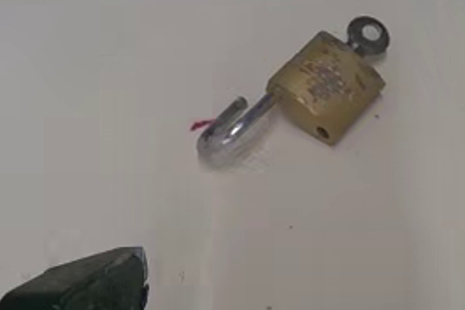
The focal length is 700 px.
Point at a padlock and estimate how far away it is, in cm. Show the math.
Position in the image: (327, 86)
Endpoints: (278, 73), (334, 142)
Size in pixels = sqrt((334 - 278)^2 + (142 - 73)^2) = 89 px
Physical size ≈ 2.4 cm
Distance from the camera = focal length * physical size / size in pixels = 700 * 2.4 / 89 = 18.9 cm
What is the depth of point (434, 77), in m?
0.190
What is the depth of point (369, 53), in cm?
19.4
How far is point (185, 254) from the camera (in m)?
0.169
